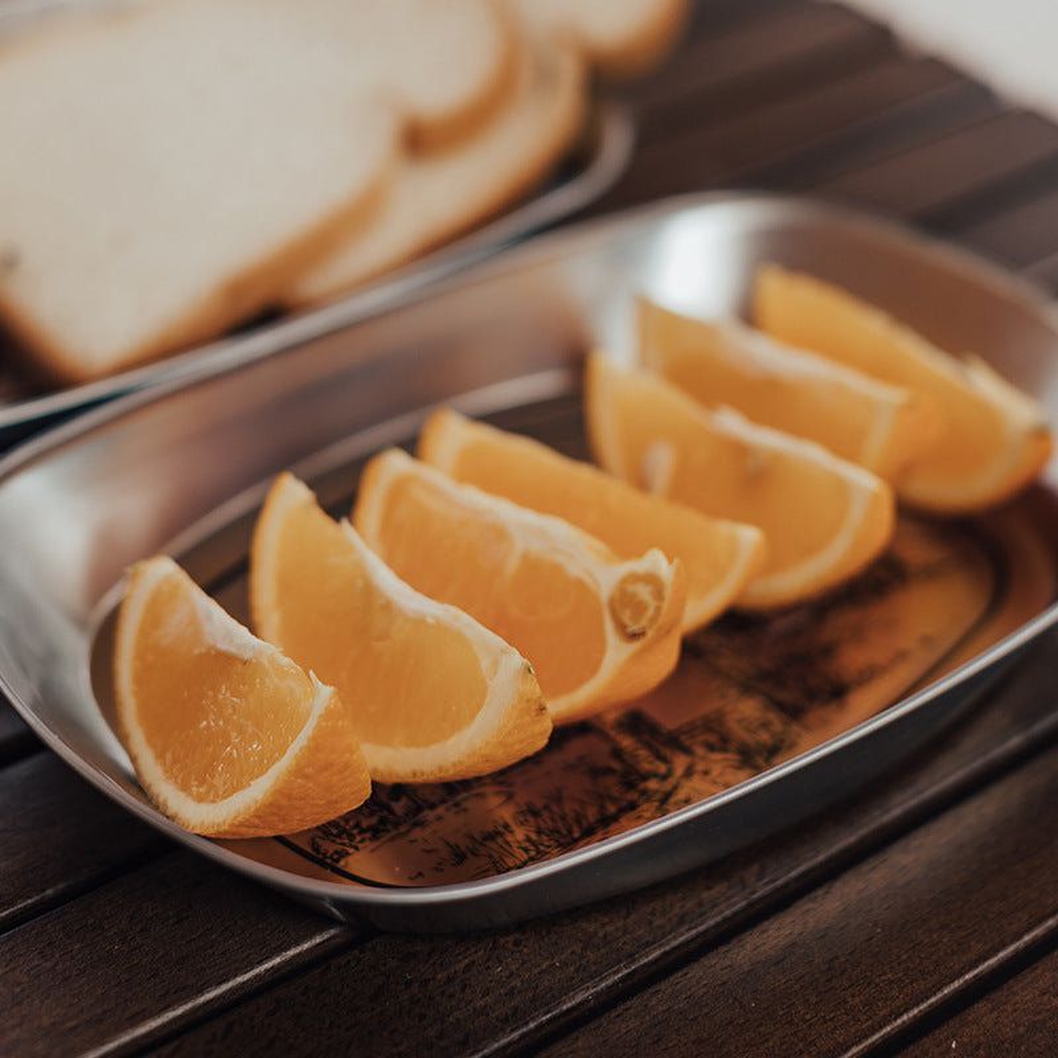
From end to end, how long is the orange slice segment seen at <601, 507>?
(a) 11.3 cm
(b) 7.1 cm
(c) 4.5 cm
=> b
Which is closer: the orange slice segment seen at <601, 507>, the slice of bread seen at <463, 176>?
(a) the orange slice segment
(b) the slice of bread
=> a
